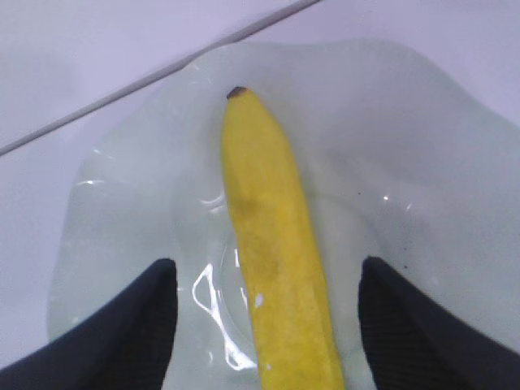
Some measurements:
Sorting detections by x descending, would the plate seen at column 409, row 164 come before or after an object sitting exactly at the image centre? before
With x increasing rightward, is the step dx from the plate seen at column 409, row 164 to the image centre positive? no
